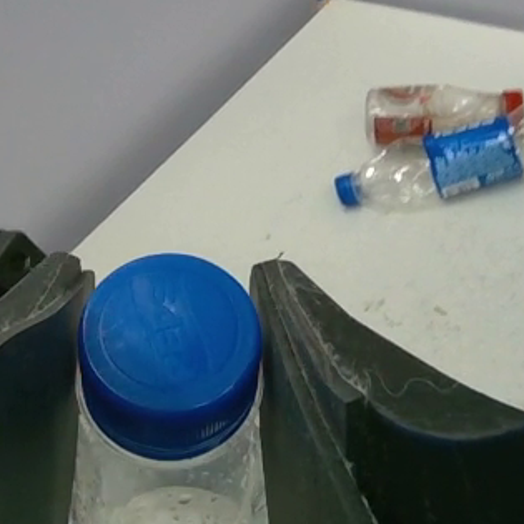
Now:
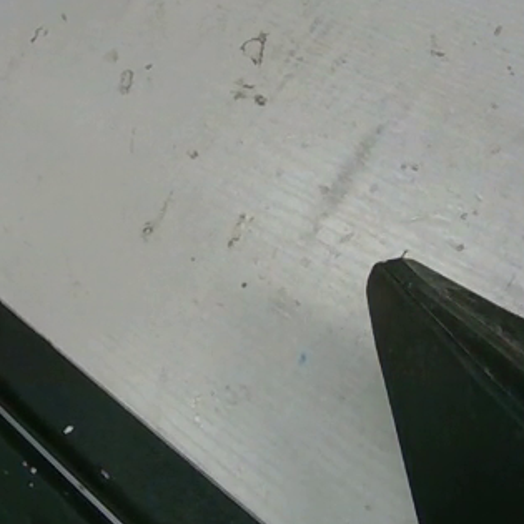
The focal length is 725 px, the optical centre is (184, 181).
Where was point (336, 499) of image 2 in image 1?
out of view
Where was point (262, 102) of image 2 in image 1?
out of view
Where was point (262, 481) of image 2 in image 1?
out of view
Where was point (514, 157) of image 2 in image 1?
out of view
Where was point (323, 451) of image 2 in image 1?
out of view
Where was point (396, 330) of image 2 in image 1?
on the gripper
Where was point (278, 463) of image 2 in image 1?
out of view
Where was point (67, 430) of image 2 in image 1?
out of view
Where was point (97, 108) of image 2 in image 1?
out of view
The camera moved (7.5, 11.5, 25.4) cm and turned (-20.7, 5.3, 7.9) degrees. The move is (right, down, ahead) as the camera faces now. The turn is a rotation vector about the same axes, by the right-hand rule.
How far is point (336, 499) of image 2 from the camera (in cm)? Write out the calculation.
Match in image 1: out of view, so can't triangulate
Depth by eye ≈ 22.8 cm
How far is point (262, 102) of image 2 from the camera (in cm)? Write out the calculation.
Match in image 1: out of view, so can't triangulate
Depth by eye ≈ 29.0 cm
